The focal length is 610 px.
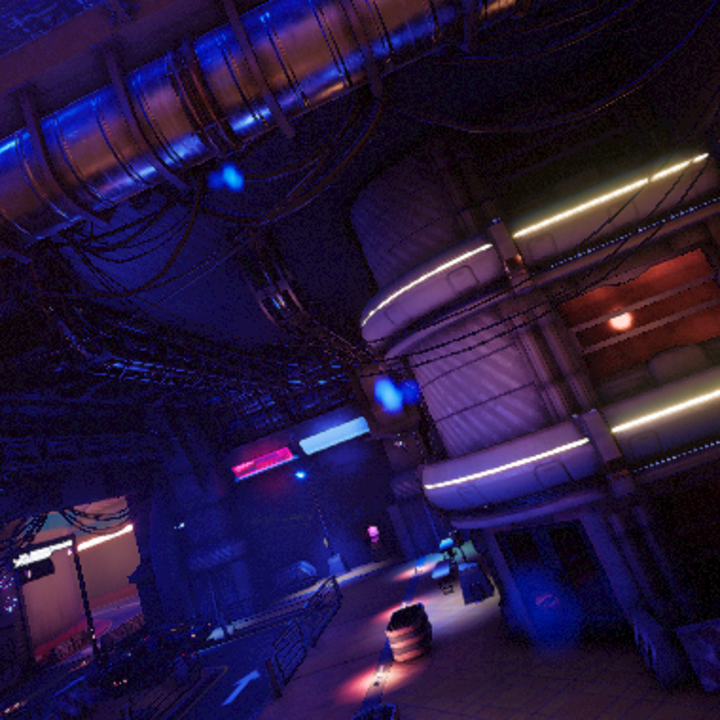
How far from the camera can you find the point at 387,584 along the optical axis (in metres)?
30.0

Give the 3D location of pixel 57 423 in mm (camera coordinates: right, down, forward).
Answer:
(-15328, 3067, 29991)

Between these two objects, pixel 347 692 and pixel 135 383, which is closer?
pixel 347 692

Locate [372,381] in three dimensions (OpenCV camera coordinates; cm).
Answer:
(52, 95, 3447)

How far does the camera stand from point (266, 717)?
60.0 ft

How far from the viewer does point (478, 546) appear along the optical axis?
57.1 ft

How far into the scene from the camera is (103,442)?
29084 millimetres

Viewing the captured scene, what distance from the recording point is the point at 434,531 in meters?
33.5

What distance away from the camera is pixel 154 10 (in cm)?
797

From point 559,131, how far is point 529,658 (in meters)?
12.8

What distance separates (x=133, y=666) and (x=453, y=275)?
2450 centimetres

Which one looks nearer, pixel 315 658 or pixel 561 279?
pixel 561 279

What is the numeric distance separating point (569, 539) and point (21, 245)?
13.4 metres

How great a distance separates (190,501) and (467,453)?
25.0 meters

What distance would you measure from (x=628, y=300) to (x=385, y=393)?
20.6 m

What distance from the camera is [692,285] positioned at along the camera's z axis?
48.4ft

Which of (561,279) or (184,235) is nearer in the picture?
(184,235)

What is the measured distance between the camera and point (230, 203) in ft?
50.6

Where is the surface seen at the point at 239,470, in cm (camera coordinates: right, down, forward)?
(-777, 670, 3913)

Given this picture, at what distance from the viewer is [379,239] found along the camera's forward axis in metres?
17.0

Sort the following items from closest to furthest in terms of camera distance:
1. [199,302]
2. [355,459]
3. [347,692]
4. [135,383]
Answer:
[347,692] → [199,302] → [135,383] → [355,459]

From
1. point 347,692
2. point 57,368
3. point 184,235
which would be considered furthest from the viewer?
point 57,368

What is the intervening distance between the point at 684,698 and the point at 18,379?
1917 cm
